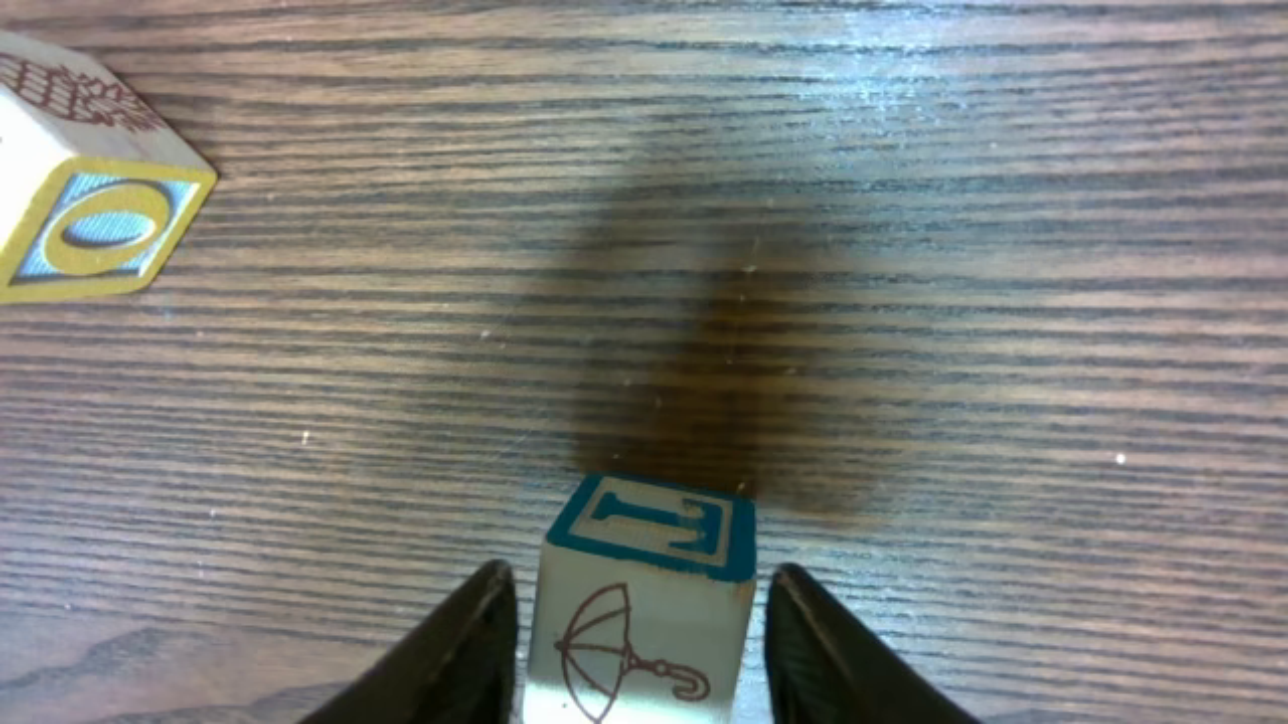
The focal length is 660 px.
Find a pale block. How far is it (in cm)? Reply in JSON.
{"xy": [647, 582], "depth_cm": 8.3}
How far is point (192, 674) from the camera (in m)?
0.142
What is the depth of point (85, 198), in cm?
9.8
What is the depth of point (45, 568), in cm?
14.3
